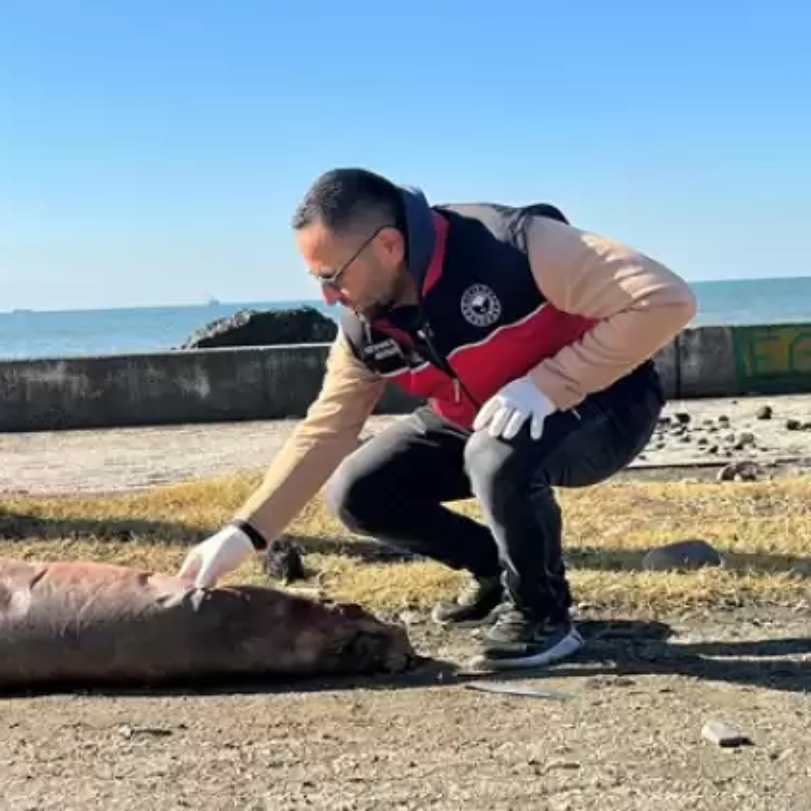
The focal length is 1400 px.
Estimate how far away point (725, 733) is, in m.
3.407
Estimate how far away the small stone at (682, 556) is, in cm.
563.3
